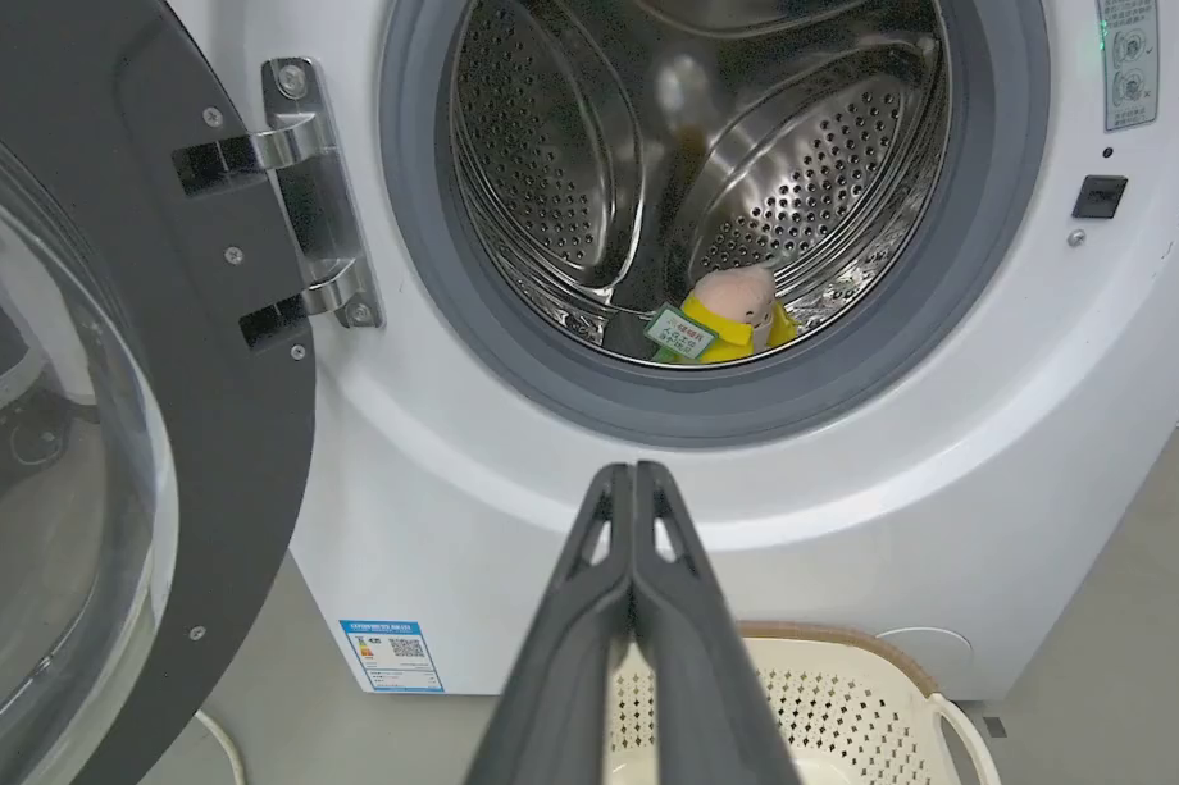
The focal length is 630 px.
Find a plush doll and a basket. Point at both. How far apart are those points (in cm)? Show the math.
Plush doll: at (736, 322), depth ≈ 50.1 cm
Basket: at (866, 715), depth ≈ 51.3 cm
Gap across the image ≈ 34.1 cm
Depth gap = 51.3 - 50.1 = 1.2 cm
Distance = √(gap across the image² + depth gap²) = √(34.1² + 1.2²) = 34.1 cm
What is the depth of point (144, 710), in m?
0.302
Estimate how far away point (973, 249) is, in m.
0.339
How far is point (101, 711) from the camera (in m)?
0.216
